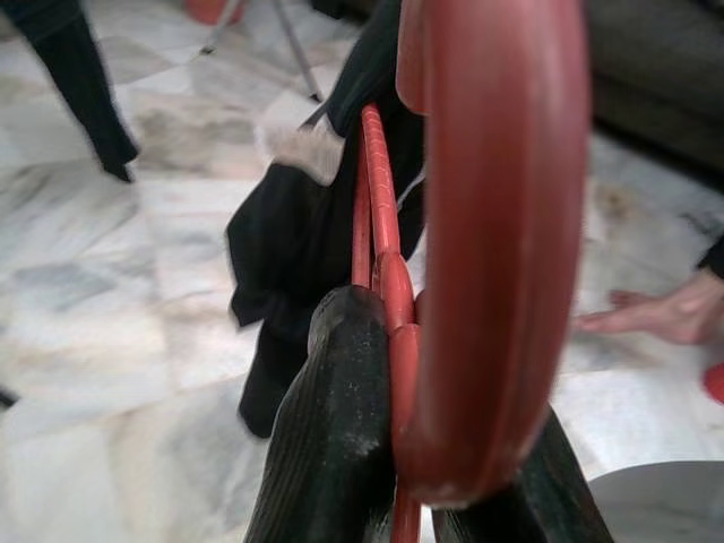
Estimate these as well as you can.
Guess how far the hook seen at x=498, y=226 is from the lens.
around 5.0 cm
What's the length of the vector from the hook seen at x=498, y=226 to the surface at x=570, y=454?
around 4.3 cm
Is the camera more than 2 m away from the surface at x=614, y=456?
nope
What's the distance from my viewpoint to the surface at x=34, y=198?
around 103.6 cm
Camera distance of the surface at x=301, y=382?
around 6.4 cm
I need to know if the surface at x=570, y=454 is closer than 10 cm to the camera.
yep
